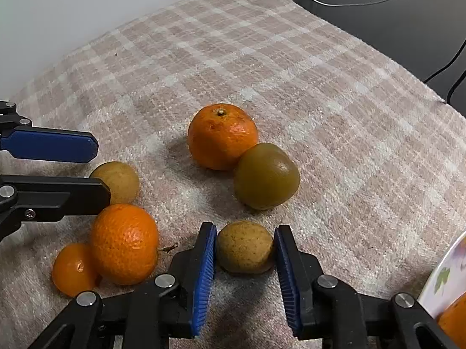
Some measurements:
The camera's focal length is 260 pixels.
If I drew a straight line from the large mandarin at <222, 136> to the small brown fruit at <245, 248>, how long would it be?
Answer:
Roughly 57 mm
How much is the width of the green-brown fruit at <266, 176>?
Answer:
Roughly 33 mm
If you measured straight from the green-brown fruit at <266, 176> to the small orange at <74, 269> with a ruler, what would you get?
Answer:
Roughly 104 mm
